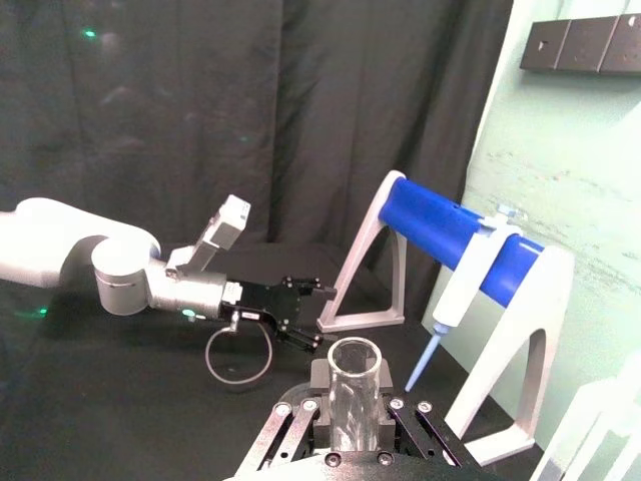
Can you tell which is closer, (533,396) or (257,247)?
(533,396)

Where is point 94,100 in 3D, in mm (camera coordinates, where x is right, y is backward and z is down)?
(-435, -756, -272)

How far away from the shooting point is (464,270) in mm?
412

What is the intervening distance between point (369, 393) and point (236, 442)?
0.362 meters

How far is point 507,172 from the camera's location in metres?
0.913

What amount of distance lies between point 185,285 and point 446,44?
0.780 metres

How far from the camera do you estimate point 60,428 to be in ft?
1.400

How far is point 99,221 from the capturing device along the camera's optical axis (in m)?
0.495

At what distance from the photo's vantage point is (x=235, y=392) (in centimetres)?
51.3

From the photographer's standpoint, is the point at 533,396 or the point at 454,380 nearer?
the point at 533,396

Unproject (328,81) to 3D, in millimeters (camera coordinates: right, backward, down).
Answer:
(18, -860, -350)

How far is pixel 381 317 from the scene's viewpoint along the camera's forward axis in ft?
2.383

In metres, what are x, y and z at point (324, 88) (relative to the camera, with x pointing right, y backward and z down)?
(0.009, -0.866, -0.336)

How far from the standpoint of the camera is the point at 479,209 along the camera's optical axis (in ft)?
3.280

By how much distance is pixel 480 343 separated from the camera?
39.54 inches

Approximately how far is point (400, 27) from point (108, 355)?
0.830m

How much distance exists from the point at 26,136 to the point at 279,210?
0.533 metres

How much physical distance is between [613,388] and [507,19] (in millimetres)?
807

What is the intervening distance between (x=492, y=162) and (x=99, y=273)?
0.870 m

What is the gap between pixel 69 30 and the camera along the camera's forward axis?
69.8cm

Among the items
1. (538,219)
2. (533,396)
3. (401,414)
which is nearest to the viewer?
(401,414)

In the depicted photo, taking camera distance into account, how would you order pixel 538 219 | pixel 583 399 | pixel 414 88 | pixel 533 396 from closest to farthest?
pixel 583 399 < pixel 533 396 < pixel 538 219 < pixel 414 88

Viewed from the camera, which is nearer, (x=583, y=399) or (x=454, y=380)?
(x=583, y=399)
